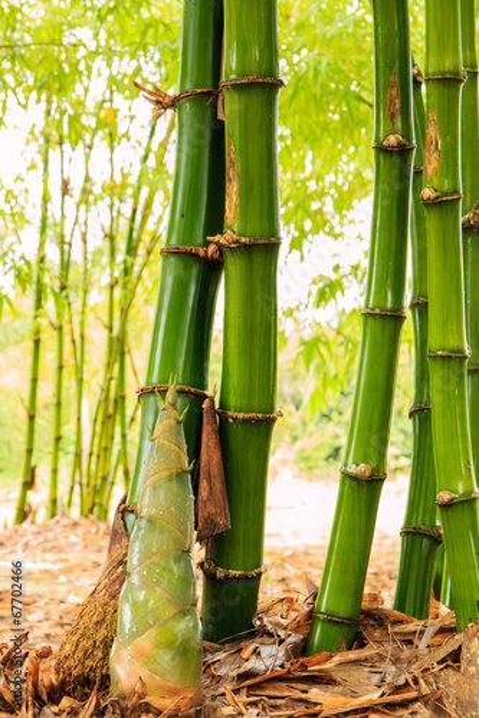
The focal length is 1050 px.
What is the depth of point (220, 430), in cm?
165.6
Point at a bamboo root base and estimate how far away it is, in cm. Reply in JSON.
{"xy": [95, 625], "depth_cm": 155.3}
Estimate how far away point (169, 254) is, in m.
1.674
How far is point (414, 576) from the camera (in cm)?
178.1
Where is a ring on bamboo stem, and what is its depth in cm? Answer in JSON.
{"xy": [167, 98], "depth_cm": 172.1}
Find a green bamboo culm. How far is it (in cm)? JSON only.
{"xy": [420, 411], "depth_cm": 179.2}
